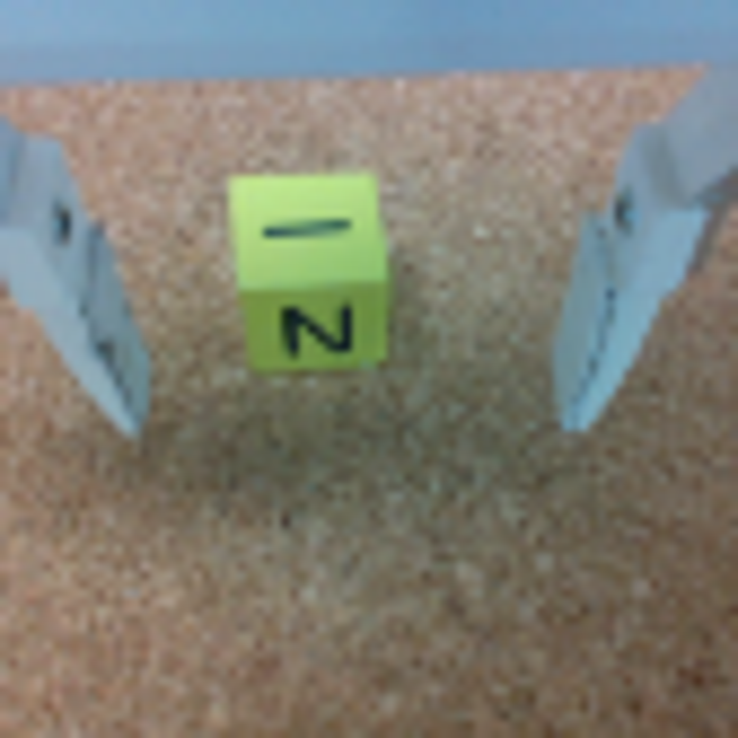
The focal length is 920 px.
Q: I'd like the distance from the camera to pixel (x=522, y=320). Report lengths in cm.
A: 22.3
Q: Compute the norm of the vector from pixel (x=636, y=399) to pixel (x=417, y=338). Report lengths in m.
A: 0.053
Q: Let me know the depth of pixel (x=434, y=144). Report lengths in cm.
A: 25.0
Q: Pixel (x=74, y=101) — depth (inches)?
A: 9.9
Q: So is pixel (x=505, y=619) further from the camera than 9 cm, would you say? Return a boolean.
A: True
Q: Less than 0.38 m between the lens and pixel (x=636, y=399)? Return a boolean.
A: True
